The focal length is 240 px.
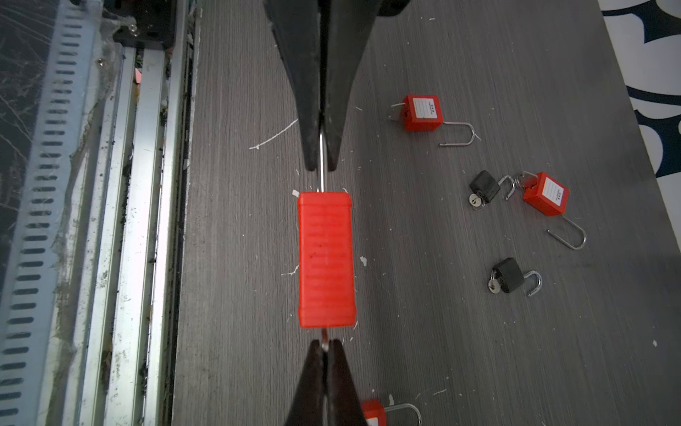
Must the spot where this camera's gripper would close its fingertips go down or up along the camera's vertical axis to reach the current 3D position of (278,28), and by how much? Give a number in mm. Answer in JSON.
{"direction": "up", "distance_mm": 108}

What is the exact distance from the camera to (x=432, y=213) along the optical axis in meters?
0.303

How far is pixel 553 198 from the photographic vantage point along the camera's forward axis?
317 mm

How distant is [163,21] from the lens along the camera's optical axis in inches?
11.04

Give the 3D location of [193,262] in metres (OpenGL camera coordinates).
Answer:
(-0.133, -0.045, -0.243)

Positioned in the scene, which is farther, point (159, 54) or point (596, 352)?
point (596, 352)

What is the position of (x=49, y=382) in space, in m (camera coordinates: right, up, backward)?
(-0.230, -0.131, -0.199)

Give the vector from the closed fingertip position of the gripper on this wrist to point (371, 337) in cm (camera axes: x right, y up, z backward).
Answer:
(5.2, -7.3, -16.4)

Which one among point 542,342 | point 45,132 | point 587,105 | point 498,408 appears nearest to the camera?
point 45,132

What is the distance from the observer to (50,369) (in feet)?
0.658

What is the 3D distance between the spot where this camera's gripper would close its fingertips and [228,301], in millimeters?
178

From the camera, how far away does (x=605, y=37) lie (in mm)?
444

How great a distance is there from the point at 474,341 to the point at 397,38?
1.300 ft

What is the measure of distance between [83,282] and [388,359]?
11.98 inches

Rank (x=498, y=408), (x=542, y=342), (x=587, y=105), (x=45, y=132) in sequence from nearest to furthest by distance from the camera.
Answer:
(x=45, y=132), (x=498, y=408), (x=542, y=342), (x=587, y=105)

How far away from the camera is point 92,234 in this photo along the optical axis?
228 millimetres

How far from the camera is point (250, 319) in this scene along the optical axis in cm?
24.1

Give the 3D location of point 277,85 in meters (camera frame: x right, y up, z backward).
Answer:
(-0.059, 0.153, -0.301)

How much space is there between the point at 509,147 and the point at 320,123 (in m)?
0.374

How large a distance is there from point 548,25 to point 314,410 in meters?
0.647

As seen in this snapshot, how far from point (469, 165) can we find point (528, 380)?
0.254m

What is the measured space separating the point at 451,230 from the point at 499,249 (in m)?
0.071

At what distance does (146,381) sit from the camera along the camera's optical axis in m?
0.217

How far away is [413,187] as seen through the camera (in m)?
0.306

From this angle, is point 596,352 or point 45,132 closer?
point 45,132

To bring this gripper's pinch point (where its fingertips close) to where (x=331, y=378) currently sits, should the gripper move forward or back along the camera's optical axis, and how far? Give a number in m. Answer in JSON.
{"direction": "back", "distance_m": 0.023}

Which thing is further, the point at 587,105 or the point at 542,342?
the point at 587,105
